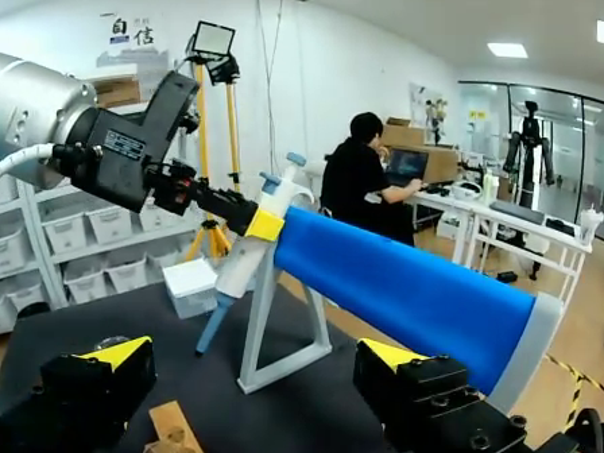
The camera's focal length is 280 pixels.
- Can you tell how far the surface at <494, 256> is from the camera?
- 2.54 m.
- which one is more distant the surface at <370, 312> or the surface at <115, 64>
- The surface at <115, 64>.
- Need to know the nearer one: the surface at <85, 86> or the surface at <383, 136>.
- The surface at <85, 86>.
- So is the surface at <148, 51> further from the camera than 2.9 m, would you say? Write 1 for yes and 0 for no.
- 0
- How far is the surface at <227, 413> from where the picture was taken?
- 0.32 m.
